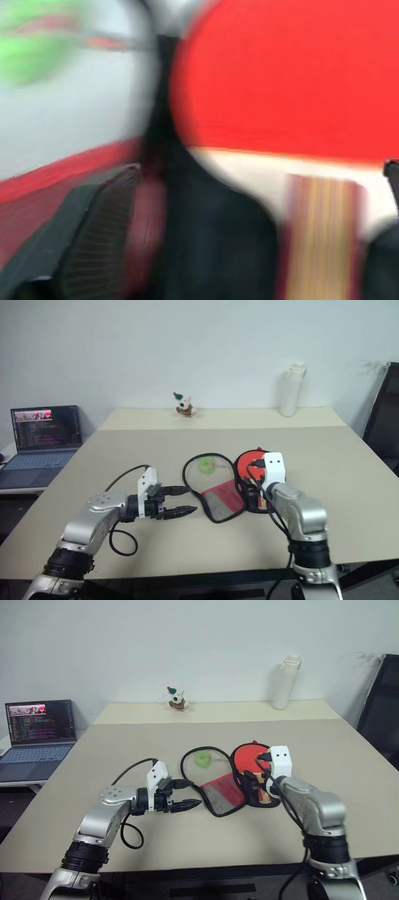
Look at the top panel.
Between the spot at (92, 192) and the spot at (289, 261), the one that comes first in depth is the spot at (92, 192).
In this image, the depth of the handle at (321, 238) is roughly 14.8 cm.
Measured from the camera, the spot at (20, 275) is 6.1 cm away.
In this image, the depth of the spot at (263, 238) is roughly 15.3 cm.
